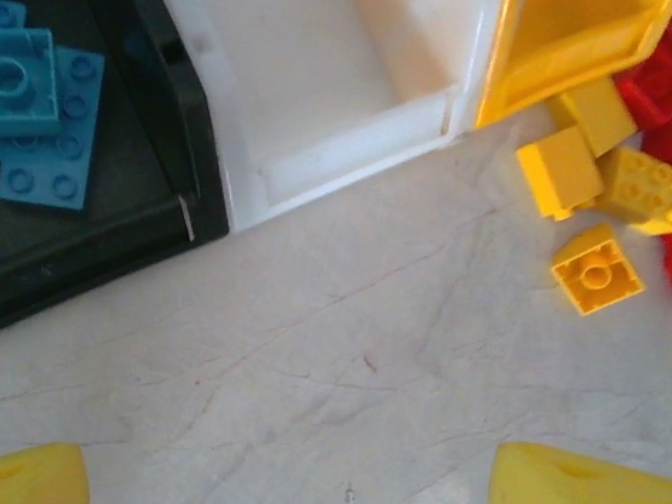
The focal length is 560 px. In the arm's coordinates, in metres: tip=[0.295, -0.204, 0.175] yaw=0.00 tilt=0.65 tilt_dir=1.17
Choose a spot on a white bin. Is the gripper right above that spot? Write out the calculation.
White bin: pixel (321, 44)
Spot straight below the gripper: (183, 390)
Gap right in the image ≈ 0.062 m
Gap up in the image ≈ 0.164 m
Image right, in the arm's axes = (cos(yaw), sin(yaw)) = (cos(0.00), sin(0.00)) = (1.000, 0.000)
Image up, in the arm's axes = (-sin(yaw), cos(yaw)) = (0.000, 1.000)
Move = gap right × image right + gap up × image up = 0.062 × (1.000, 0.000) + 0.164 × (0.000, 1.000) = (0.062, 0.164) m
Target = tip + move = (0.295, -0.204) + (0.062, 0.164) = (0.357, -0.040) m
Length of the move = √(0.062² + 0.164²) = 0.175 m
Lined up (within 0.02 m)? 0.175 ≥ 0.02, so no
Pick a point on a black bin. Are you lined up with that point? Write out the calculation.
Black bin: pixel (164, 102)
Spot straight below the gripper: (183, 390)
Gap right in the image ≈ -0.016 m
Gap up in the image ≈ 0.103 m
Image right, in the arm's axes = (cos(yaw), sin(yaw)) = (cos(0.00), sin(0.00)) = (1.000, 0.000)
Image up, in the arm's axes = (-sin(yaw), cos(yaw)) = (0.000, 1.000)
Move = gap right × image right + gap up × image up = -0.016 × (1.000, 0.000) + 0.103 × (0.000, 1.000) = (-0.016, 0.103) m
Target = tip + move = (0.295, -0.204) + (-0.016, 0.103) = (0.279, -0.101) m
Length of the move = √((-0.016)² + 0.103²) = 0.104 m
Lined up (within 0.02 m)? 0.104 ≥ 0.02, so no
